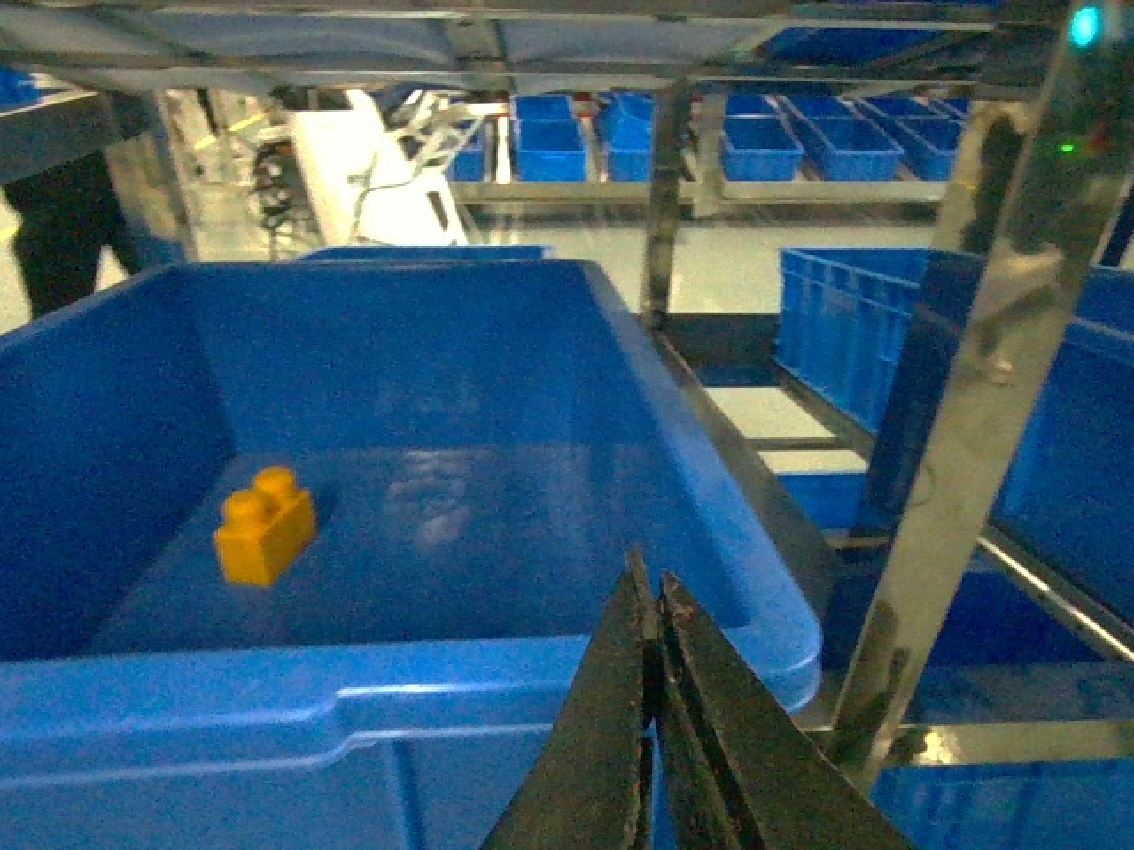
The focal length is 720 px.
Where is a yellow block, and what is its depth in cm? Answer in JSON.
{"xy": [263, 525], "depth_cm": 45.9}
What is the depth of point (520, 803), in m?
0.063
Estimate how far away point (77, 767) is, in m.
0.151
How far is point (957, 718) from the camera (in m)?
0.390
